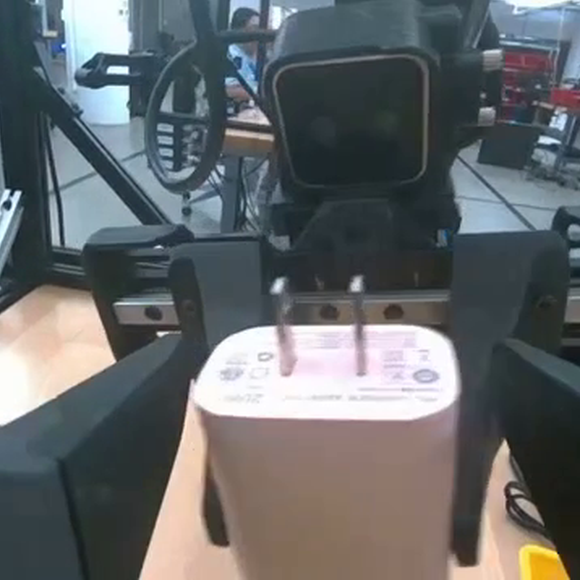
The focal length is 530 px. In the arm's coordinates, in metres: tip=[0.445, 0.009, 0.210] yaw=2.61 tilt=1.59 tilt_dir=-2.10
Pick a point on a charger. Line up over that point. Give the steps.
Charger: pixel (328, 426)
Going straight down, the gripper lands at: (347, 377)
Error right in the picture ≈ -0.006 m
Error up in the picture ≈ -0.027 m
Picture right, in the arm's axes = (cos(yaw), sin(yaw)) = (cos(2.61), sin(2.61)) = (-0.862, 0.507)
Picture up, in the arm's axes = (-sin(yaw), cos(yaw)) = (-0.507, -0.862)
Move = error right * picture right + error up * picture up = -0.006 * (-0.862, 0.507) + (-0.027) * (-0.507, -0.862) = (0.019, 0.020) m
Target = tip + move = (0.445, 0.009) + (0.019, 0.020) = (0.464, 0.029) m
Length of the move = sqrt(0.019^2 + 0.020^2) = 0.028 m
Lined up before the move (within 0.02 m)? 0.028 >= 0.02, so no
